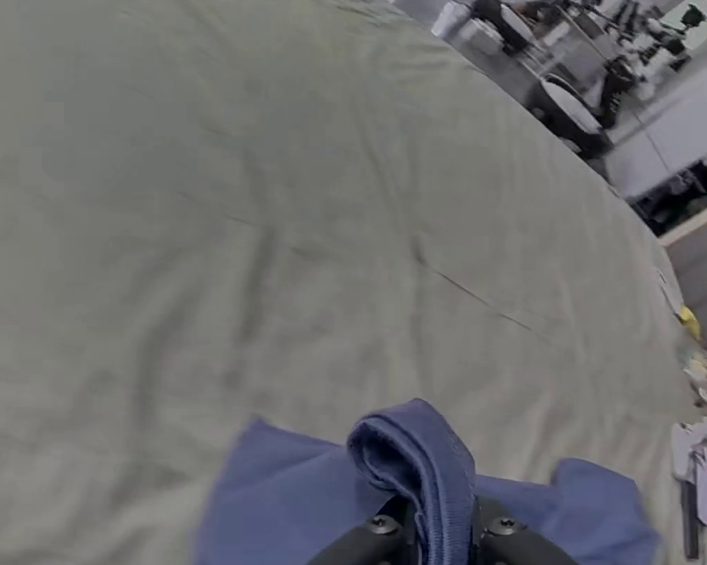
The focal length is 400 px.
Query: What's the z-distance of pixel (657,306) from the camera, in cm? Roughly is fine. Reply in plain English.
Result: It's about 81cm away.
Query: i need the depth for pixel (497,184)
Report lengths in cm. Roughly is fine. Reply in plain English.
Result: That's 61cm.
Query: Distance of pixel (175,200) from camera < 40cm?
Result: Yes.
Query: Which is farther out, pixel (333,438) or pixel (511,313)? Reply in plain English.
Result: Pixel (511,313) sits farther back.
